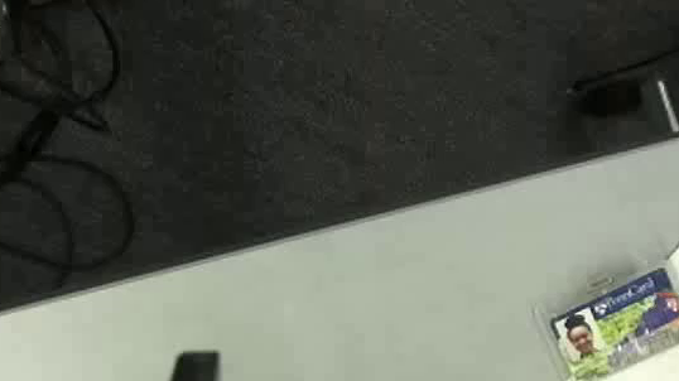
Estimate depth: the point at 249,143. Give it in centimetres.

126.4 centimetres.

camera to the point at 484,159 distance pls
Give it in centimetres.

133.5 centimetres.

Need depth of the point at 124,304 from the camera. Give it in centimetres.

57.6 centimetres.

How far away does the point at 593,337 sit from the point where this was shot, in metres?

0.637 metres.

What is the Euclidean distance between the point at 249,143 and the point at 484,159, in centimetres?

33.5 centimetres.

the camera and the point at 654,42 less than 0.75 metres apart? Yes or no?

No.

